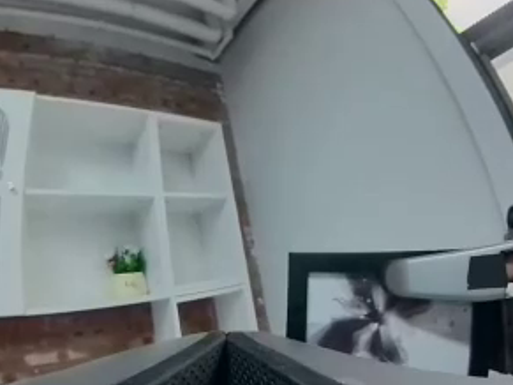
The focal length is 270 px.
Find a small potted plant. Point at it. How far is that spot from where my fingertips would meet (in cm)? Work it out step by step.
Where the fingertips would meet: pixel (236, 324), depth ≈ 11.0 cm
Small potted plant: pixel (127, 264), depth ≈ 86.6 cm
Ahead = object depth - fingertip depth = 86.6 - 11.0 = 75.6 cm
Right of the fingertips ≈ -31.5 cm
Down from the fingertips ≈ 16.0 cm
Straight-line distance = √(ahead² + right² + down²) = √(75.6² + (-31.5)² + 16.0²) = 83.4 cm
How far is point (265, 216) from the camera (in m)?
1.33
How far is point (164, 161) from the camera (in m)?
1.19
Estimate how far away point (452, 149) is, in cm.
64.4
